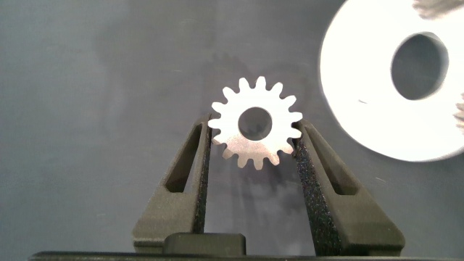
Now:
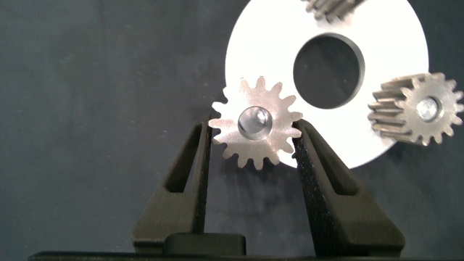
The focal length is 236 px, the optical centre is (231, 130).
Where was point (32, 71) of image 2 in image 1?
[153, 29]
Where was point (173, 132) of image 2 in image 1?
hidden
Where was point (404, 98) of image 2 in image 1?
out of view
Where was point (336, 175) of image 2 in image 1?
on the gripper
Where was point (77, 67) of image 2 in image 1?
[194, 31]
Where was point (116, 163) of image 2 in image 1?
hidden
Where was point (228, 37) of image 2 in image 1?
[333, 23]
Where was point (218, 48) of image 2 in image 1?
[322, 32]
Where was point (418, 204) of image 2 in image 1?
out of view
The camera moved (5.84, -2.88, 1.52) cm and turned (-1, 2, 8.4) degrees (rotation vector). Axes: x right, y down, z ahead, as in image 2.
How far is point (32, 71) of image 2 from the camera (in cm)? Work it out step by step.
Match in image 1: (153, 29)
Lens distortion: small
Corrected for the turn = (153, 29) rotated by (1, -2, -8.4) degrees = (129, 36)
Parallax in x = 129 - 32 = 97 px
Pixels from centre = 129 - 231 = -102 px
Depth = (focal length * move right - pixels from centre * move ahead) / parallax = (236 * 5.84 - (-102) * 1.52) / 97 = (1378.24 - (-155.04)) / 97 = 1533.28 / 97 = 15.8 cm
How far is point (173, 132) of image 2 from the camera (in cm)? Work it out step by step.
Match in image 1: hidden, so can't triangulate
Depth: about 16.3 cm
